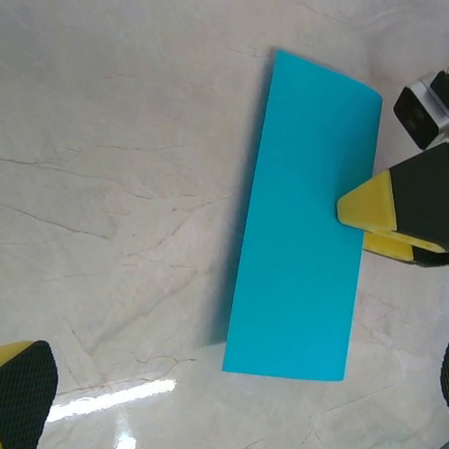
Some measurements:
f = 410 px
**Question:** remaining end effector advance to the sheet at <307, 217>?
a: 3.3 inches b: 11.7 inches c: 21.9 inches d: 6.2 inches
**Answer:** d

**Question:** For this frame, decide whether the end effector is aligned with the sheet at <307, 217> to within 1.4 inches.
a: No b: Yes
**Answer:** a

